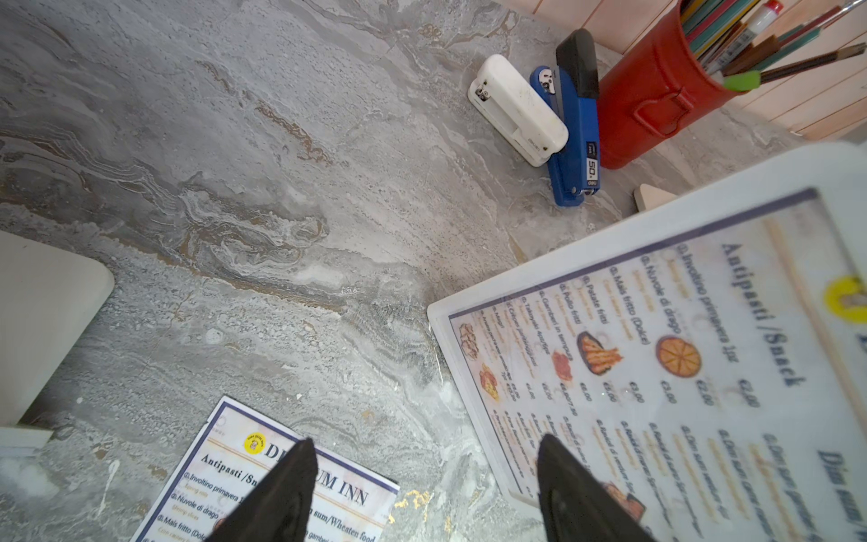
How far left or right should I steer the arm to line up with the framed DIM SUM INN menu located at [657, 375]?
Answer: right: 0.103 metres
